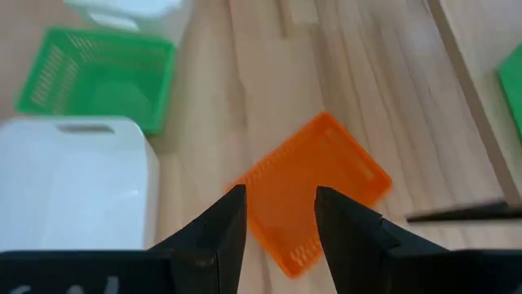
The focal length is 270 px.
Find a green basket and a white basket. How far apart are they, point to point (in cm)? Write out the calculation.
Green basket: pixel (102, 73), depth ≈ 35.6 cm
White basket: pixel (80, 164), depth ≈ 31.9 cm
Offset in the image plane ≈ 12.0 cm
Depth offset = 35.6 - 31.9 = 3.7 cm
Distance = sqrt(offset in the image plane^2 + depth offset^2) = sqrt(12.0^2 + 3.7^2) = 12.6 cm
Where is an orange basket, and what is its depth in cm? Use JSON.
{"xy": [321, 158], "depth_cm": 34.7}
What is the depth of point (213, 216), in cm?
7.5
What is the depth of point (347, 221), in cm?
7.7
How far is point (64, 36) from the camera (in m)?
0.314
